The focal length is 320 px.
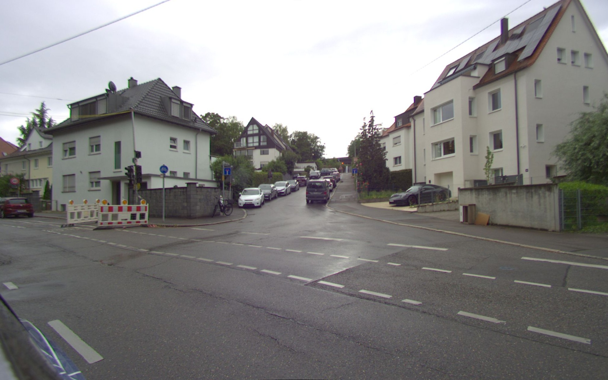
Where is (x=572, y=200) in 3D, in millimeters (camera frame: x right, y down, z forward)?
(9028, 388, 10459)

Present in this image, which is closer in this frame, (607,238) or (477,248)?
(477,248)

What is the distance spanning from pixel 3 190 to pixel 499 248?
5612 centimetres

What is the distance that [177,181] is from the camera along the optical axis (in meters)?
23.8

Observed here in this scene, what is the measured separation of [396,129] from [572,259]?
43422 millimetres

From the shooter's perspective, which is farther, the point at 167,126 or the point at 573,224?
the point at 167,126

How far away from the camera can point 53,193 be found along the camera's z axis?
3006cm

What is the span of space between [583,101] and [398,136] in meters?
23.1

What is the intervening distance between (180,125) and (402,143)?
2978 centimetres

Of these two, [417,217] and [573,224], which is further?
[417,217]

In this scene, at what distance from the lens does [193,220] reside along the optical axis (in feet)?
55.8

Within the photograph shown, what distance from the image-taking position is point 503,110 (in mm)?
22974

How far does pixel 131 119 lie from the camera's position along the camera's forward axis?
24432 mm

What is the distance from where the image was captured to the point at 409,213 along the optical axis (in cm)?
1740

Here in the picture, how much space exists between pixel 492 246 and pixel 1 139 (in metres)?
77.3

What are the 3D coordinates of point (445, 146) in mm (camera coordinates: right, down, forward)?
(13489, -3827, 29206)

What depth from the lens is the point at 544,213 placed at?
10495mm

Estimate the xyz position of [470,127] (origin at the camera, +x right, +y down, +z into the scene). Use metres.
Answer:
(13.54, -4.73, 25.03)

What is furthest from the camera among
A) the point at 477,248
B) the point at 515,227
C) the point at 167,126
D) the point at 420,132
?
the point at 420,132

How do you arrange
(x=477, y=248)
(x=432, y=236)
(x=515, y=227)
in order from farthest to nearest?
(x=515, y=227) > (x=432, y=236) > (x=477, y=248)

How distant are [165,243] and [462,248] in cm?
858

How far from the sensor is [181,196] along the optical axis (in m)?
17.8

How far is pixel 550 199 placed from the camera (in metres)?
10.3
